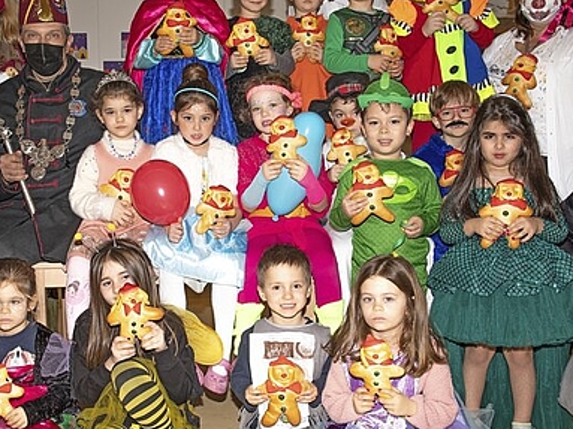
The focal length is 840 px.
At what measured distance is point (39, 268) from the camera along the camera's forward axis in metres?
3.77

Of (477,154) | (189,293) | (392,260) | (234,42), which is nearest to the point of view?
(392,260)

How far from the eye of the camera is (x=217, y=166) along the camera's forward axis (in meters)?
3.91

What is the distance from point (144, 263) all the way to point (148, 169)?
470 mm

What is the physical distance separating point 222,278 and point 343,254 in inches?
21.8

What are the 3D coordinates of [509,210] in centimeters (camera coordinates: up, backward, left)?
(2, -331, -86)

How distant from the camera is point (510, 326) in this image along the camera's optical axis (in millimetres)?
3379

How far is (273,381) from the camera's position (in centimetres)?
294

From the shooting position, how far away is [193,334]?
11.5 feet

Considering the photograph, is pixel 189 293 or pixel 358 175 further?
pixel 189 293

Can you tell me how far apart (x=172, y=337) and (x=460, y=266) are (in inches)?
47.3

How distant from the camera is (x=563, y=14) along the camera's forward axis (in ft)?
14.1

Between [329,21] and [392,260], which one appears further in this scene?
[329,21]

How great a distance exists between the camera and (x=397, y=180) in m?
3.50

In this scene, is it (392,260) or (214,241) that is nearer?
(392,260)

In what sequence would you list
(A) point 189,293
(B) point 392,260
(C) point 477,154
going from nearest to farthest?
1. (B) point 392,260
2. (C) point 477,154
3. (A) point 189,293

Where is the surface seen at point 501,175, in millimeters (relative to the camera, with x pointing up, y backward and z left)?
(160, -3514, -884)

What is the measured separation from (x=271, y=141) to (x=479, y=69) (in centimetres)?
133

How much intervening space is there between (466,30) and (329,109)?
81 cm

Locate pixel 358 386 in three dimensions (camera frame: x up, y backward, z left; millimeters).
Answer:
(-602, -2962, -250)

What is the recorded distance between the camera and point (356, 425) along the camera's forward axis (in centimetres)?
292

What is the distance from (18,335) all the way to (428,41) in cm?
250

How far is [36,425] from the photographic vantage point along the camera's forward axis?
3161 millimetres
